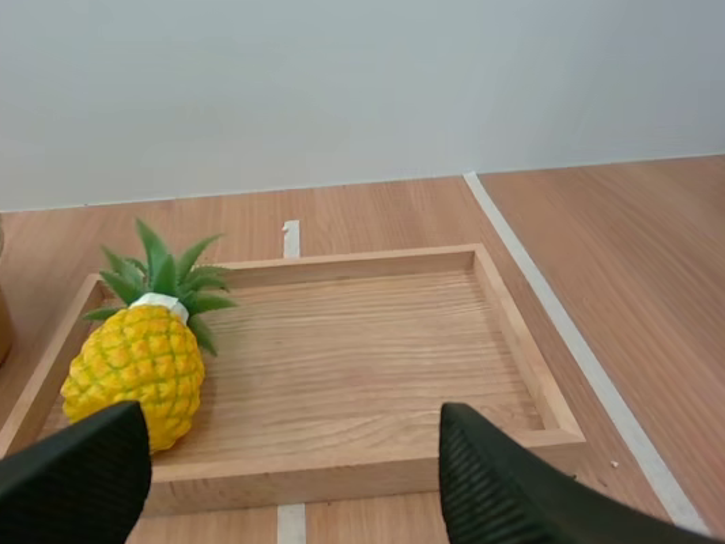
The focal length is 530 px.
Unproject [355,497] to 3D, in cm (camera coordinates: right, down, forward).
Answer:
(-0.3, 9.9, 23.0)

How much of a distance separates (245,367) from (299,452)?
6.6 cm

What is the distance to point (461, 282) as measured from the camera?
13.54 inches

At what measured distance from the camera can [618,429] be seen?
256 millimetres

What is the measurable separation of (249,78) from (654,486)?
38.4 centimetres

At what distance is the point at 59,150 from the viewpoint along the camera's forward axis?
17.32 inches

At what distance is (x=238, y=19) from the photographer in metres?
0.397

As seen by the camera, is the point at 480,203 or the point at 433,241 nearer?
the point at 433,241

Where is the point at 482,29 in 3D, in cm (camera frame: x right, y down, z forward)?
(9.5, -19.3, 42.1)

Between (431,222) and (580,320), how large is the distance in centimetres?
14.7

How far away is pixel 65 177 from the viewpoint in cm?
45.4

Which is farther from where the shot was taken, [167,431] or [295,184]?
[295,184]

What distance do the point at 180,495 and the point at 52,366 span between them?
0.111 metres

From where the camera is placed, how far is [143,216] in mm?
453

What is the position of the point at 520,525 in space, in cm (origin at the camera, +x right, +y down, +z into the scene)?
(2.2, 3.5, 7.2)

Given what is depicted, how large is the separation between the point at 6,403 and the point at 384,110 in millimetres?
343

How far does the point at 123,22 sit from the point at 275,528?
0.369 meters

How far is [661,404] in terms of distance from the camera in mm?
268

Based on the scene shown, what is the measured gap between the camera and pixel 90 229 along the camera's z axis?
0.438m

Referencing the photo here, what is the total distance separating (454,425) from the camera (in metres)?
0.105

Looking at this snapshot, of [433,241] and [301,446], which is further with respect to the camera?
[433,241]

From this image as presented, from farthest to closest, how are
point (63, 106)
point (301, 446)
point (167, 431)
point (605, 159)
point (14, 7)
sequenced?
point (605, 159) > point (63, 106) > point (14, 7) > point (301, 446) > point (167, 431)

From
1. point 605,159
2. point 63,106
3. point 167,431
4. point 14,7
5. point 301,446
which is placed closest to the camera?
point 167,431
